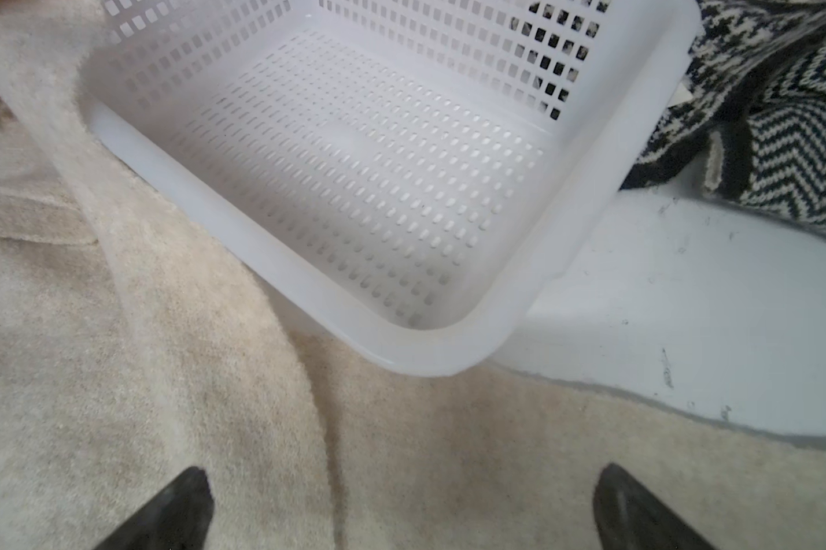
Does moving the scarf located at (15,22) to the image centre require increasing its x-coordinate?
Yes.
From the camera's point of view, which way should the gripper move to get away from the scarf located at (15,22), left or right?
Right.
